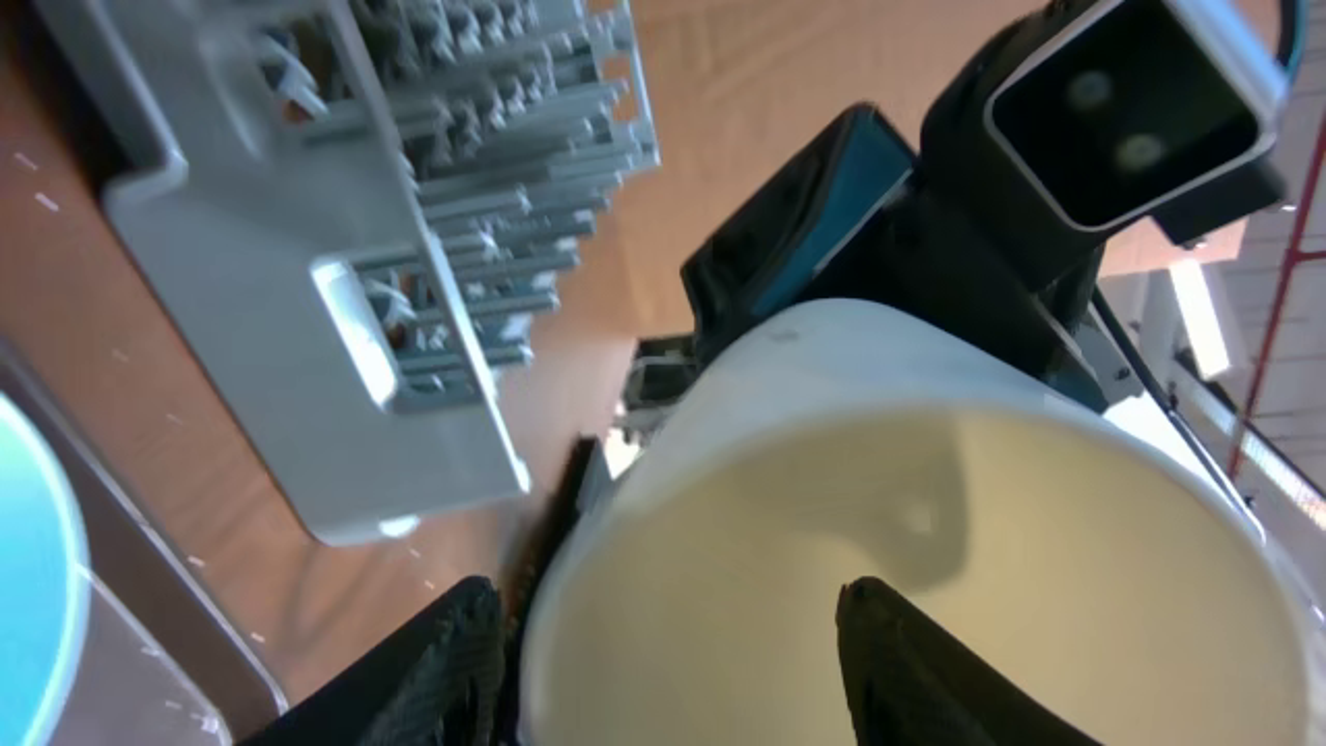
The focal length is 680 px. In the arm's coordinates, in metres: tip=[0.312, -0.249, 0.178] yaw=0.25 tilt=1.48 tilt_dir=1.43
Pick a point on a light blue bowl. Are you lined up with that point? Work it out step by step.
Light blue bowl: pixel (44, 539)
Spot straight below the gripper: left of the image
Offset right in the image ≈ 0.007 m
Offset up in the image ≈ 0.029 m
Image right, in the arm's axes = (cos(yaw), sin(yaw)) = (cos(0.25), sin(0.25)) = (0.969, 0.247)
Image up, in the arm's axes = (-sin(yaw), cos(yaw)) = (-0.247, 0.969)
Move = offset right × image right + offset up × image up = 0.007 × (0.969, 0.247) + 0.029 × (-0.247, 0.969) = (0.000, 0.030) m
Goal = tip + move = (0.312, -0.249) + (0.000, 0.030) = (0.312, -0.219) m
Distance to move = √(0.000² + 0.030²) = 0.030 m
Lined up (within 0.02 m)? 0.030 ≥ 0.02, so no
